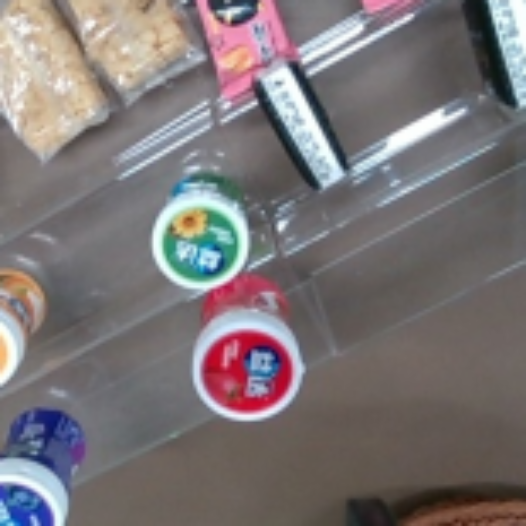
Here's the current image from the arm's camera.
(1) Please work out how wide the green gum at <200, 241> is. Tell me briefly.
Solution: Around 55 millimetres across.
